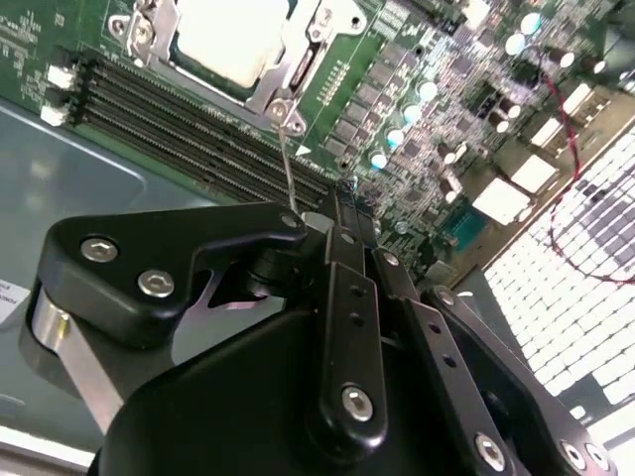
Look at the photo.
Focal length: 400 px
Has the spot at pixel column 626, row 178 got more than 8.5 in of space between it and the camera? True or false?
False.
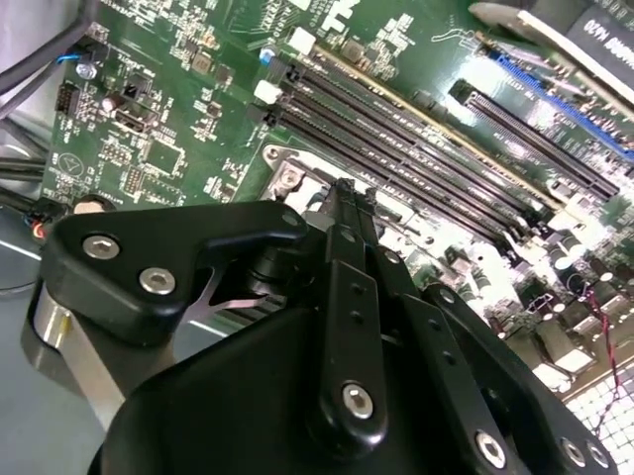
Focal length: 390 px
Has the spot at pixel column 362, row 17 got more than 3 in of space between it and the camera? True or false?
True.
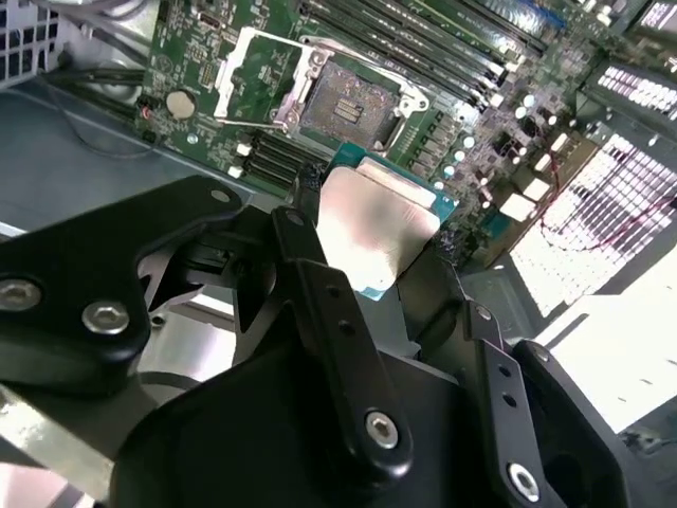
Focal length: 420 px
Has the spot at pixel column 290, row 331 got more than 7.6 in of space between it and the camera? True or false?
False.
